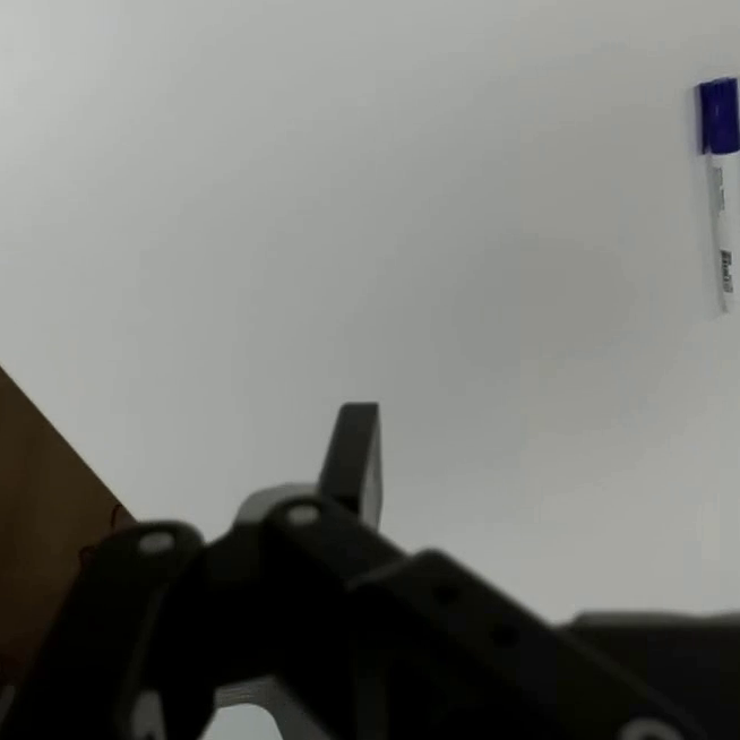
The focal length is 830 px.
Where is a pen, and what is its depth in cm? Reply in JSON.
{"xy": [725, 195], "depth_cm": 45.3}
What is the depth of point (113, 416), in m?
0.522
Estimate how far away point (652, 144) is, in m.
0.453
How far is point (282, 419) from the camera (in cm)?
52.3
